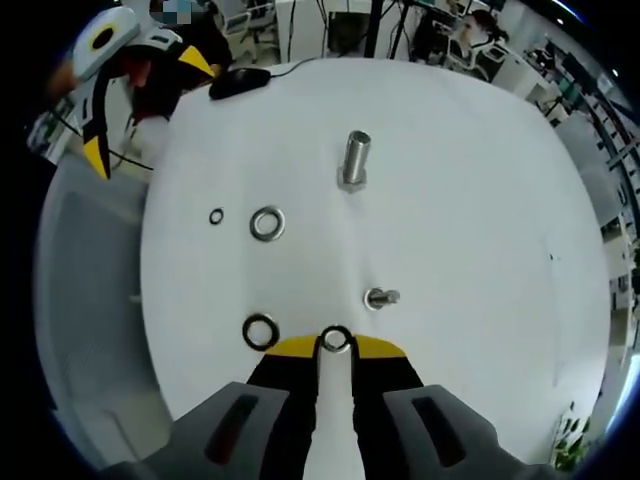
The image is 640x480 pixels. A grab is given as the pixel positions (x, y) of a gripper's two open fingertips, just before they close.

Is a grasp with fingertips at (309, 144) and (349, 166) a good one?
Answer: No

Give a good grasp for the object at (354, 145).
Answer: [[326, 173], [382, 153]]

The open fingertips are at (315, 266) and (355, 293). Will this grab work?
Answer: No

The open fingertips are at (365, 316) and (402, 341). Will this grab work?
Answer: No

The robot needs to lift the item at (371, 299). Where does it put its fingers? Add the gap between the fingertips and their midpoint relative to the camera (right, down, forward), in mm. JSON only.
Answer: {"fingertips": [[362, 285], [400, 310]], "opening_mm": 36, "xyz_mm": [41, 41, 154]}

